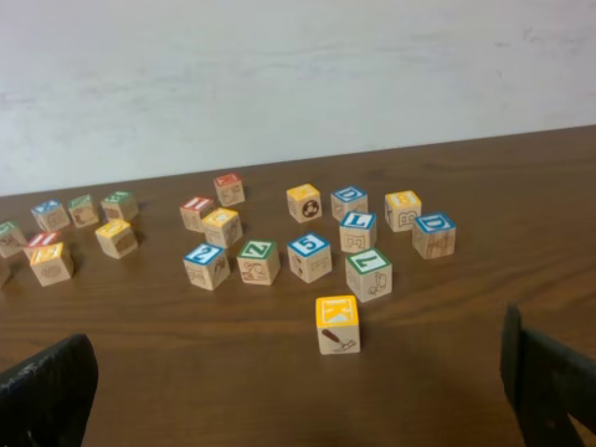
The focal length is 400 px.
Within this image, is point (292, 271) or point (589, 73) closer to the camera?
point (292, 271)

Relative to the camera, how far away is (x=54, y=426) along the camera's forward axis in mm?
77

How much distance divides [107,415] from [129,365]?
4.2 centimetres

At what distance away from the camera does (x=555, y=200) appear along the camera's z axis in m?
0.438

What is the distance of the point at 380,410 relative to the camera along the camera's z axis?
25.9 centimetres

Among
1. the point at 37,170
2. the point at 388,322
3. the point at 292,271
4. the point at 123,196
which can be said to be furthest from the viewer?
the point at 37,170

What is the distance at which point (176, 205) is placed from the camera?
1.776 ft

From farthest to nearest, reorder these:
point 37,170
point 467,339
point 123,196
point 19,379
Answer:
point 37,170
point 123,196
point 467,339
point 19,379

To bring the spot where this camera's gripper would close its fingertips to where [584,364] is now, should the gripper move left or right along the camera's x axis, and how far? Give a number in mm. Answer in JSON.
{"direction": "right", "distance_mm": 52}

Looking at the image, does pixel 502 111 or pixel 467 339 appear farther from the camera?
pixel 502 111

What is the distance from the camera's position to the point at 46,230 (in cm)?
51.1

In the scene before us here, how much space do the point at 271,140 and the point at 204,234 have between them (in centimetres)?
20.3

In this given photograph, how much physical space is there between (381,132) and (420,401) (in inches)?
16.69

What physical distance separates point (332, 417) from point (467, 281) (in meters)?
0.171

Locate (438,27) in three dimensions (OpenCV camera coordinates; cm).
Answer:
(18.4, -25.6, 52.6)

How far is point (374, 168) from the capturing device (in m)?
0.560

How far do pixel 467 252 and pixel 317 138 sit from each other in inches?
11.79

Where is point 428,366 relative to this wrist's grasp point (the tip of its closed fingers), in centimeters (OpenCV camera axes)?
(9.3, 6.6, 18.7)

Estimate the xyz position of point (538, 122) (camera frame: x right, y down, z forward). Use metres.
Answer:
(0.355, -0.150, 0.596)

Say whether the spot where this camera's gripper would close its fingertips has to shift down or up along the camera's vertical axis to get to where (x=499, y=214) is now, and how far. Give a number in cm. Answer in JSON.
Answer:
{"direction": "up", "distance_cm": 4.4}

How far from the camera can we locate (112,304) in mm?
382

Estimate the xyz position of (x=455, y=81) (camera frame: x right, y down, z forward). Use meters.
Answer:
(0.219, -0.199, 0.563)

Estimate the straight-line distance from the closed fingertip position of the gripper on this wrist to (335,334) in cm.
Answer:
20.3

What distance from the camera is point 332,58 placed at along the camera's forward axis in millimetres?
543

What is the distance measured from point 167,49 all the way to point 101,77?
104 mm

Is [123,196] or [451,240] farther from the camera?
[123,196]

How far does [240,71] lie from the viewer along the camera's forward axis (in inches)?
21.65
